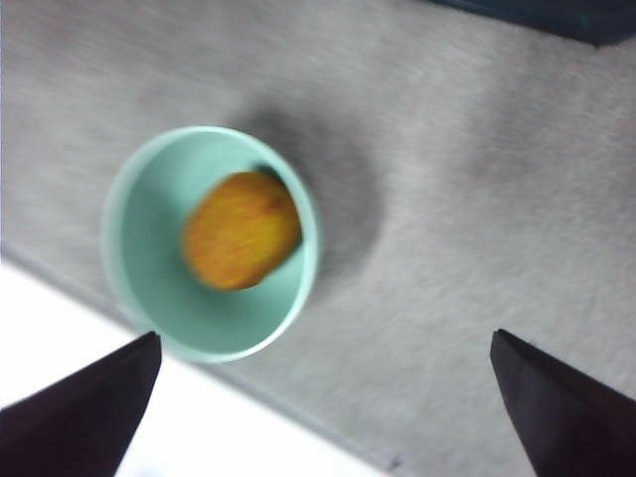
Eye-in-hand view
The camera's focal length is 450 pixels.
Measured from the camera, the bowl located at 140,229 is 26 cm away.
